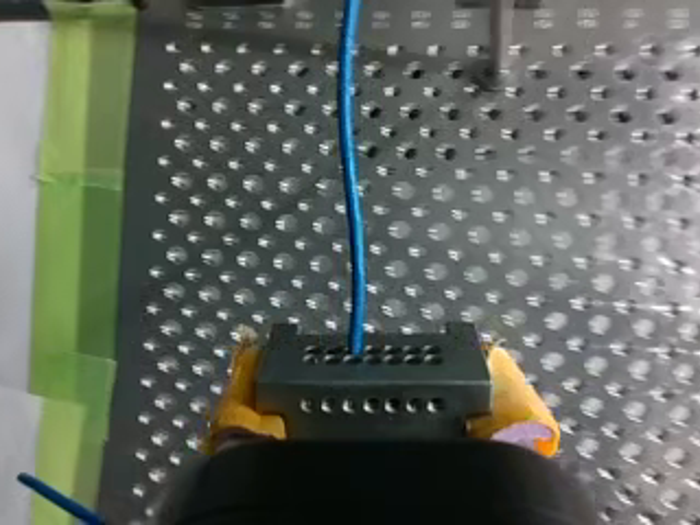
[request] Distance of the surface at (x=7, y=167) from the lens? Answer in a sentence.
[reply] The surface at (x=7, y=167) has a depth from the camera of 37.8 cm.
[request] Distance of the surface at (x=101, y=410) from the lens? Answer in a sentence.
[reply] The surface at (x=101, y=410) has a depth from the camera of 36.4 cm.
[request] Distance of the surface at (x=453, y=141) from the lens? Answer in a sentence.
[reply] The surface at (x=453, y=141) has a depth from the camera of 32.8 cm.
